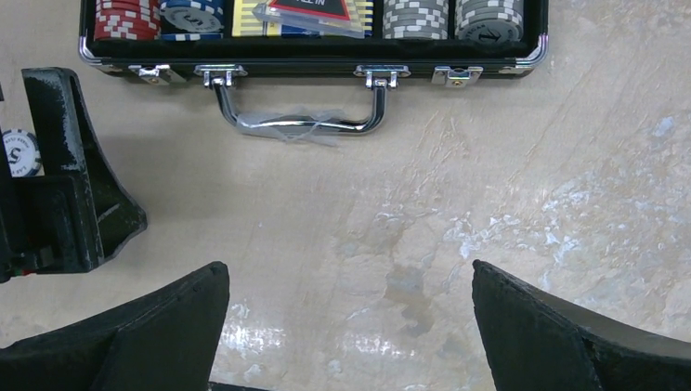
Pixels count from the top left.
<question>How far is the spot at pixel (579,274) from me, looking through this camera? Tell me briefly.</question>
<answer>Close to 256 millimeters.</answer>
<question>Give the depth of the spot at pixel (669,47) relative to the camera. Tell me briefly.</question>
<answer>Around 257 millimeters.</answer>
<question>I'd like the distance from the camera to the spot at pixel (407,228). Tell me briefly.</question>
<answer>Roughly 271 millimeters.</answer>
